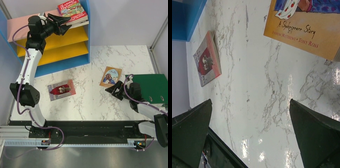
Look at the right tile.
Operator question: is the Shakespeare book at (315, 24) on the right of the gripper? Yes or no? yes
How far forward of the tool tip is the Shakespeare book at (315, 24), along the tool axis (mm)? 52 mm.
